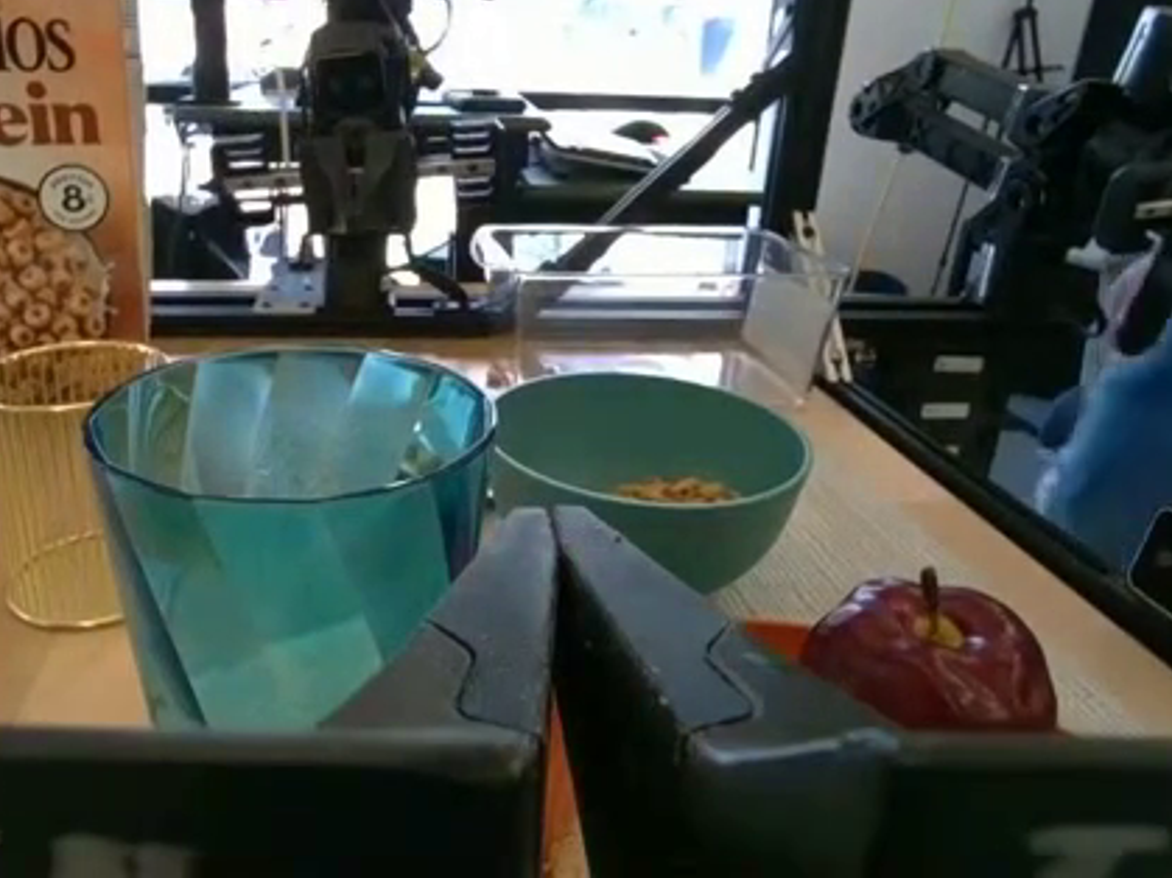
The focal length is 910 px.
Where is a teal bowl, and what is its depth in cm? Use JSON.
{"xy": [602, 429], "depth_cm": 50.6}
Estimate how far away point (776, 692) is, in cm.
6.3
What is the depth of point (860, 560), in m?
0.46
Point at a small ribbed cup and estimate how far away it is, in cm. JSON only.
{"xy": [37, 387], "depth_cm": 40.2}
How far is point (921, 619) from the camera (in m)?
0.27
